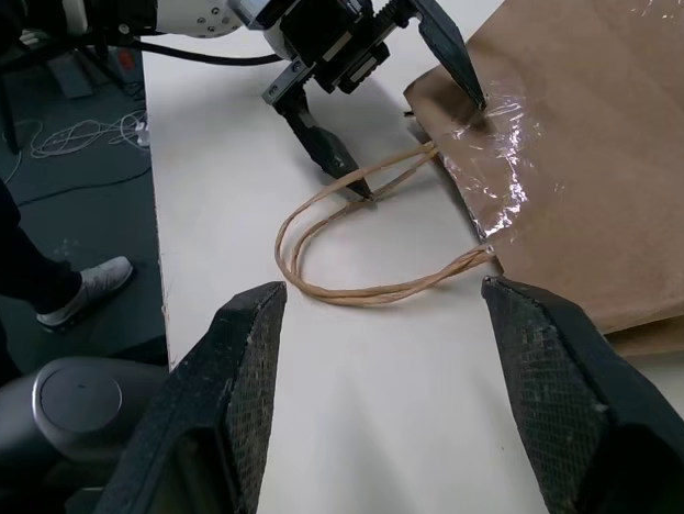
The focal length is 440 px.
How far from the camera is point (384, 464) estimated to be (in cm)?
16.3

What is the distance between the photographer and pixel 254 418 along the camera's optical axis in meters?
0.072

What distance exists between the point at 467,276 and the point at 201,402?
16.9 cm

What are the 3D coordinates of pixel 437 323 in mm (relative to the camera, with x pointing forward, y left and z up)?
(196, -43, -30)

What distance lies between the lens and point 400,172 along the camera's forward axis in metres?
0.256

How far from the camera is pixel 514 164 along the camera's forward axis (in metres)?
0.206

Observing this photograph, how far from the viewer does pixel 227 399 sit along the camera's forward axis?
0.199ft

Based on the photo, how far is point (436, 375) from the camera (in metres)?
0.182

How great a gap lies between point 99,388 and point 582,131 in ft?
1.170

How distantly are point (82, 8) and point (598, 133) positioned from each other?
0.281 m

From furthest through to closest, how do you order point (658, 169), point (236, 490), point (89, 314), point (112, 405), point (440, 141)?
point (89, 314), point (112, 405), point (440, 141), point (658, 169), point (236, 490)

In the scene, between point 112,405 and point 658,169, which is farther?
point 112,405

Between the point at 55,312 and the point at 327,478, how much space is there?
3.989 ft

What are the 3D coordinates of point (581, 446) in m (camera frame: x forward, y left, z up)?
(0.062, -0.035, -0.027)

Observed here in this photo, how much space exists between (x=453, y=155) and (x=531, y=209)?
5.4 centimetres

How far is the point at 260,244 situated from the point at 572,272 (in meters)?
0.151

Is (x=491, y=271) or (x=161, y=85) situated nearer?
(x=491, y=271)

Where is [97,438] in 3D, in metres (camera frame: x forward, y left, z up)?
(0.309, 0.175, -0.130)

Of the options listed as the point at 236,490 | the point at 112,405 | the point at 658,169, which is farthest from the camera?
the point at 112,405

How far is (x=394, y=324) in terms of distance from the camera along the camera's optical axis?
7.81 inches

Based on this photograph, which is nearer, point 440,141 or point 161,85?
point 440,141

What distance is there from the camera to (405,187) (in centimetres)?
24.9

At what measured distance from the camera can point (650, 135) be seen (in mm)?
176
